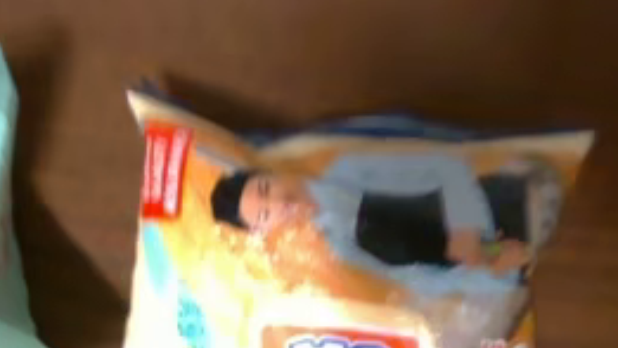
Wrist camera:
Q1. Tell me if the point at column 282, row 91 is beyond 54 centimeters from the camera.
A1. No.

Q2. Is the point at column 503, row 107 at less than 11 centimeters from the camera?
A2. No.

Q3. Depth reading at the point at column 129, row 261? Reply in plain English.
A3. The camera is 24.2 centimeters from the point at column 129, row 261.

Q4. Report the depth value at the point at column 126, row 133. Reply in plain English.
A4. Maybe 25.2 centimeters.

